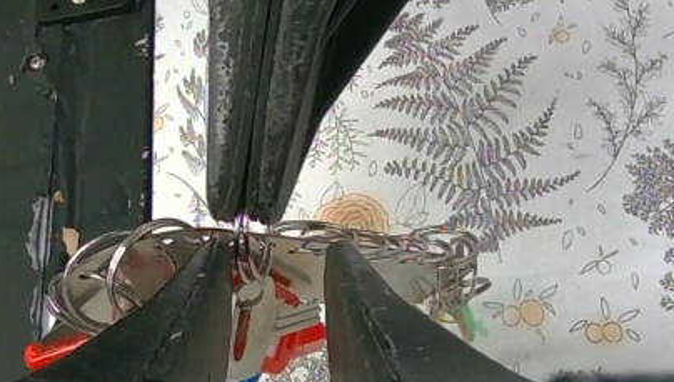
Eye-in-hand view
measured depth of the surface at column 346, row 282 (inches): 4.7
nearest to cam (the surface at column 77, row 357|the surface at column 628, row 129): surface at column 77, row 357
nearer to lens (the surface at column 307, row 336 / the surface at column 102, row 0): surface at column 307, row 336
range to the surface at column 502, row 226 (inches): 14.8
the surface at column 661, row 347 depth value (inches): 13.6
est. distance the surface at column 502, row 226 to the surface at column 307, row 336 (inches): 8.6
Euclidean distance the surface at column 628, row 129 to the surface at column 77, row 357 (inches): 14.0
